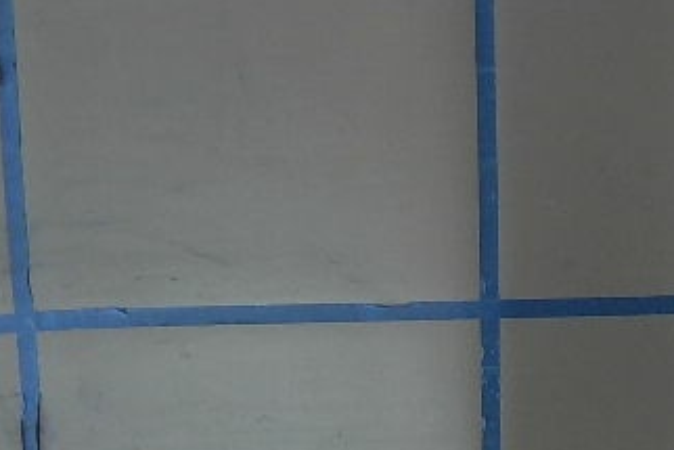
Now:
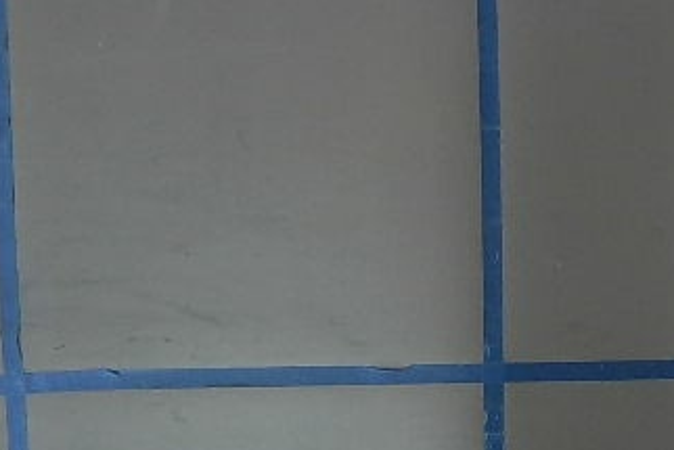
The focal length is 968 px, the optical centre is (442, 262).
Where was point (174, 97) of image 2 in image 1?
[175, 41]
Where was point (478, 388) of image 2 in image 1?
[474, 323]
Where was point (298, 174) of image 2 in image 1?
[297, 116]
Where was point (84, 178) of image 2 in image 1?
[89, 121]
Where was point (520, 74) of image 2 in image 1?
[513, 16]
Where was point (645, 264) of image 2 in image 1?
[636, 202]
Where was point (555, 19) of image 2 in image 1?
out of view
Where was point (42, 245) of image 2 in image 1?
[49, 187]
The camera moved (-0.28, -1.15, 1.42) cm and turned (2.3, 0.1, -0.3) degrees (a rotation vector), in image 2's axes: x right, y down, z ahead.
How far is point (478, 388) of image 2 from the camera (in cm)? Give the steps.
Match in image 1: (474, 323)
Lens distortion: small
With the camera's turn undone = (474, 323) rotated by (-2.3, -0.1, 0.3) degrees = (472, 362)
Shift in y = 362 - 388 = -26 px
Pixels from centre = 362 - 262 = 100 px
Depth = (focal length × move down - pixels from centre × move ahead) / shift = (968 × (-1.15) - 100 × 1.42) / (-26) = (-1113.2 - 142) / (-26) = -1255.2 / (-26) = 48.3 cm
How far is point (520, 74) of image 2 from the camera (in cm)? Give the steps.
Match in image 1: (513, 16)
Lens distortion: small
With the camera's turn undone = (513, 16) rotated by (-2.3, -0.1, 0.3) degrees = (512, 57)
Shift in y = 57 - 74 = -17 px
Pixels from centre = 57 - 262 = -205 px
Depth = (focal length × move down - pixels from centre × move ahead) / shift = (968 × (-1.15) - (-205) × 1.42) / (-17) = (-1113.2 - (-291.1)) / (-17) = -822.1 / (-17) = 48.4 cm
